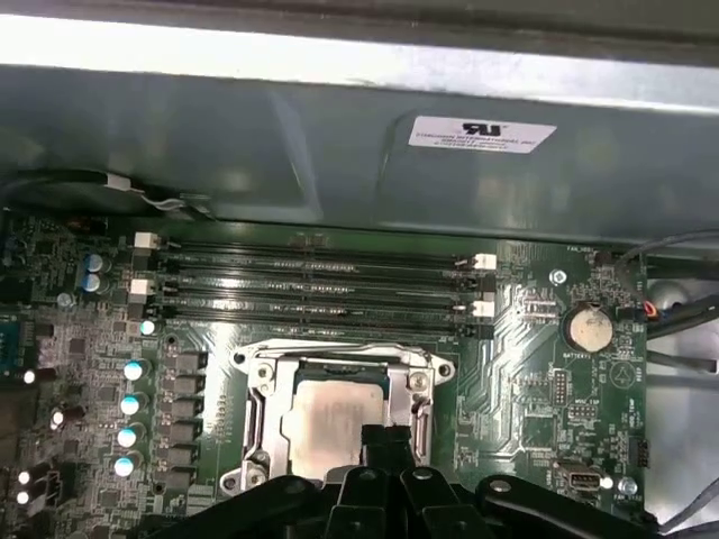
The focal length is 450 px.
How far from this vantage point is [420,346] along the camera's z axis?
206mm

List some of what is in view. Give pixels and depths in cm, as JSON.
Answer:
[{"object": "pale cpu", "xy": [329, 421], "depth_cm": 19.4}, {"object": "silver cpu cover", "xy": [418, 387], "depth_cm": 19.8}, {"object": "case wall", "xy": [337, 146], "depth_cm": 11.5}, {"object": "coin battery", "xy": [586, 328], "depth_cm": 20.3}]

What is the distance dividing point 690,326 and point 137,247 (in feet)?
0.87

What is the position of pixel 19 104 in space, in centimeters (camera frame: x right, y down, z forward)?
(-8.2, -4.1, 10.7)

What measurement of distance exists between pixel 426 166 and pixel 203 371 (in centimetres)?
13.9

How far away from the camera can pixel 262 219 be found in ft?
0.68

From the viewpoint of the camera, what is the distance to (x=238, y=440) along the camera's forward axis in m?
0.20

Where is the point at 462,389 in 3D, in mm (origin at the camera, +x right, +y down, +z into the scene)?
(49, 53, 205)

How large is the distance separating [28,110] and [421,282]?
0.15m

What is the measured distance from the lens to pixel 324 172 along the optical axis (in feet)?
0.44

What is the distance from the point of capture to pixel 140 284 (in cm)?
18.6

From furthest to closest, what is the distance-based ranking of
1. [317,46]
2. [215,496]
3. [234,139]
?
1. [215,496]
2. [234,139]
3. [317,46]

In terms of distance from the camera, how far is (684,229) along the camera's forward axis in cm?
17.8

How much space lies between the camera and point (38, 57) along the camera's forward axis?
0.199 feet

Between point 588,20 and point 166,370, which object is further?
point 166,370

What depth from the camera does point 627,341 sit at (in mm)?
209

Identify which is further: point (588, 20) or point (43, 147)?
point (43, 147)
